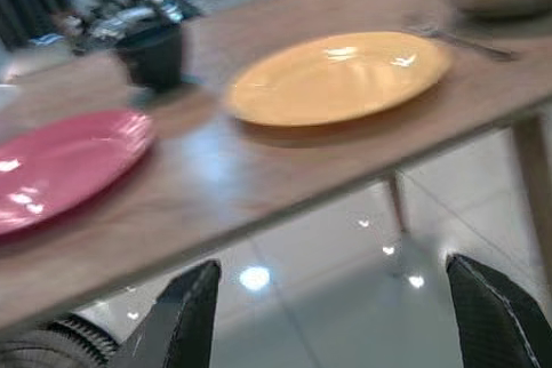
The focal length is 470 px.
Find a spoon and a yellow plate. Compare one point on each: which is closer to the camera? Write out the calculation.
Spoon: pixel (422, 29), depth ≈ 51.1 cm
Yellow plate: pixel (262, 97), depth ≈ 45.8 cm
Depths: 45.8 < 51.1
Answer: yellow plate
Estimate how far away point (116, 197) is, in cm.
38.3
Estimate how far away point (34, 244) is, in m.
0.354
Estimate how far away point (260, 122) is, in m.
0.390
